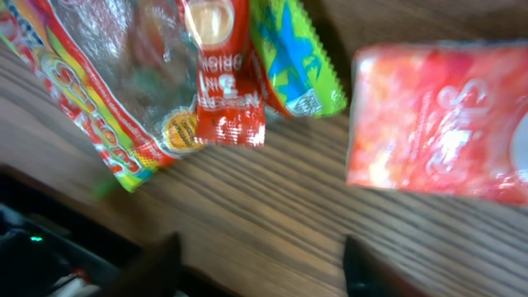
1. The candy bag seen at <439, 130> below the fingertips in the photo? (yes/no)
No
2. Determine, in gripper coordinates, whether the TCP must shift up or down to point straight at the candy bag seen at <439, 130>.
Up
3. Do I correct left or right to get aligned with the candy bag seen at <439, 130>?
right
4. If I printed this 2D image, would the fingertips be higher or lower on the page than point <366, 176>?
Lower
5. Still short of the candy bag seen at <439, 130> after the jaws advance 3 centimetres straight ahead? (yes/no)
No
